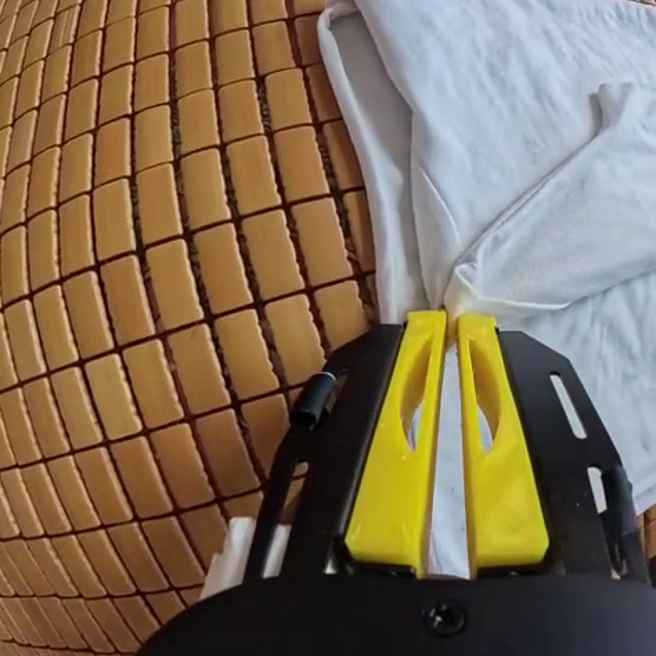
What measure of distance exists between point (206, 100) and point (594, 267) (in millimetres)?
239

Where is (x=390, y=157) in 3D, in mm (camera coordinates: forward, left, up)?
(186, -28, 87)

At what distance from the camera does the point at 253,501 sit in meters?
0.188

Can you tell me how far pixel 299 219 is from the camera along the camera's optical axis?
7.50 inches

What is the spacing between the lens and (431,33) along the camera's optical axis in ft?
0.606

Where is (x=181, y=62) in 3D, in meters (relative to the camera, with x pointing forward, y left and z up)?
(0.202, 0.099, 0.152)

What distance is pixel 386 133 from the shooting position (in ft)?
0.615

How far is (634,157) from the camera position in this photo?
0.182 m

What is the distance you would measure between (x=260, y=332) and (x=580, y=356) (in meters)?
0.173

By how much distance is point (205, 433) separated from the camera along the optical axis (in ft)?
0.626

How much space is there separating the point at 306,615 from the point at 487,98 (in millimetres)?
238

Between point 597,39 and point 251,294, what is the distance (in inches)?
11.50

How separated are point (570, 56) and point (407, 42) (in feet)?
0.387

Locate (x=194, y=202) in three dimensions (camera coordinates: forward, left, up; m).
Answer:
(0.193, 0.071, 0.061)

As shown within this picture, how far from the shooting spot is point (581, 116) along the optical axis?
190 mm

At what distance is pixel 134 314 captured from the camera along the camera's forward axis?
0.192m

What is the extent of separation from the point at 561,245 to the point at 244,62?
0.211m

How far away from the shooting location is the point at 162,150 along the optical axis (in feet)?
0.646
